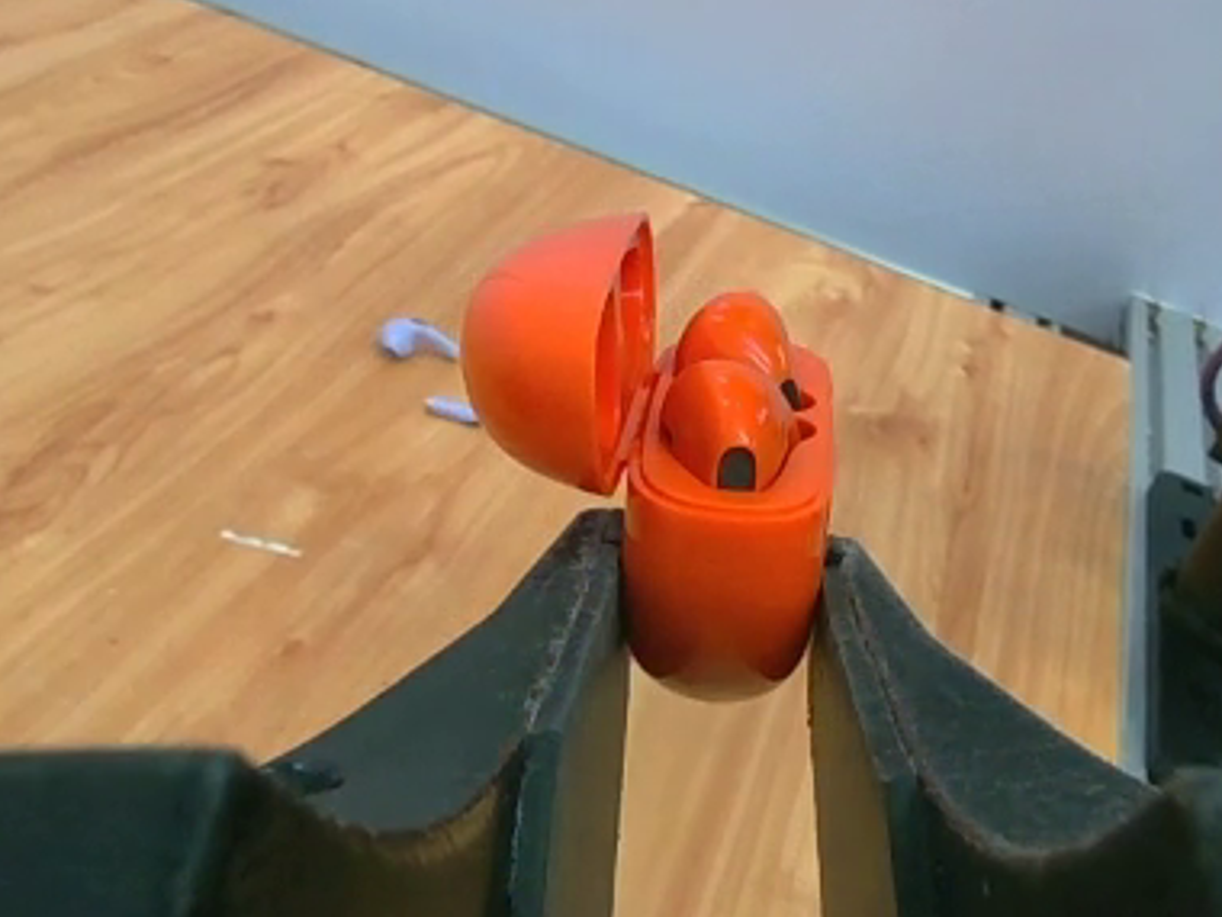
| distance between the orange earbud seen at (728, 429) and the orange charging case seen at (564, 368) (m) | 0.016 |
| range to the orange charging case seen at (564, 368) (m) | 0.115 |
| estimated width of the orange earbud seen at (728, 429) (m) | 0.013 |
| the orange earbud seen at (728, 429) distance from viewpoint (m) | 0.118 |
